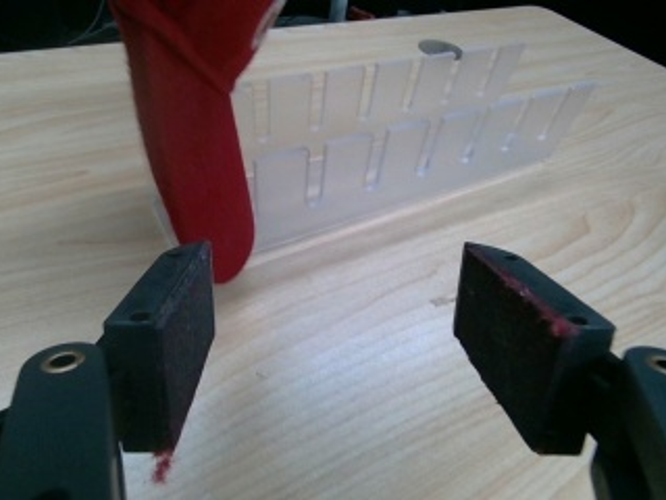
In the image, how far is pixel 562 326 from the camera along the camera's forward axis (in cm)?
7.1

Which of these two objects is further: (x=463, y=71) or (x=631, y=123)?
(x=631, y=123)

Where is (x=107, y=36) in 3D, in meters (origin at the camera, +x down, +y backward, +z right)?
(-0.833, -1.676, -0.881)

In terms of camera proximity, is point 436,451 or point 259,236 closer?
point 436,451

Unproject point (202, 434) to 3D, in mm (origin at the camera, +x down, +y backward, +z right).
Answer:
(77, -182, -54)

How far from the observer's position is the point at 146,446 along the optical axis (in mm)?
71

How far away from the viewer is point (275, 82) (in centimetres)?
25.6

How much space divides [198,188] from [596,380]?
138 mm

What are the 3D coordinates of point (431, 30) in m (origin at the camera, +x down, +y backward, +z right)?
(-0.248, -0.517, 0.110)

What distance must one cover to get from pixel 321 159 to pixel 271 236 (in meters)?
0.05

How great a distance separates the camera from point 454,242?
28.7 cm

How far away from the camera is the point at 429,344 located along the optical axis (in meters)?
0.23

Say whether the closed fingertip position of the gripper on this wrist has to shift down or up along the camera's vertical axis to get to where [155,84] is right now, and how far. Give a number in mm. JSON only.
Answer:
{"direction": "up", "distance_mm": 60}

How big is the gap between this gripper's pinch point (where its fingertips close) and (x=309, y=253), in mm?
148

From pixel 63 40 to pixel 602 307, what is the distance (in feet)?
5.58

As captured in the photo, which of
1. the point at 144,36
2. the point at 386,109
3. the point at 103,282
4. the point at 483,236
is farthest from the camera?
the point at 386,109

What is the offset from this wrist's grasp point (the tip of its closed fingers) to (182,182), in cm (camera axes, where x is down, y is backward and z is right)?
(-3.1, -5.0, -5.6)

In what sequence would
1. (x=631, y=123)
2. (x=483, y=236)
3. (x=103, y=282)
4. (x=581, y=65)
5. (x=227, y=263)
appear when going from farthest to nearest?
(x=581, y=65), (x=631, y=123), (x=483, y=236), (x=103, y=282), (x=227, y=263)

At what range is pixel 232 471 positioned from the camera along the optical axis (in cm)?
17.5

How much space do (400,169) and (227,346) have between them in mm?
141

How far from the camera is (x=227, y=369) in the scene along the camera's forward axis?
0.667ft

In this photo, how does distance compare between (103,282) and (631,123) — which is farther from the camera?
(631,123)

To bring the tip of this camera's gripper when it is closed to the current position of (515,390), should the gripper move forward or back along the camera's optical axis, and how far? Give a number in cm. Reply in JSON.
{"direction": "back", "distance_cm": 2.9}

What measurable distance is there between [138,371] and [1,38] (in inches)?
74.66

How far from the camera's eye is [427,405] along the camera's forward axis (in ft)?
0.69

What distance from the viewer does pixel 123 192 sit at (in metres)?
0.27

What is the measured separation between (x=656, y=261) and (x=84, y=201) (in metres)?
0.36
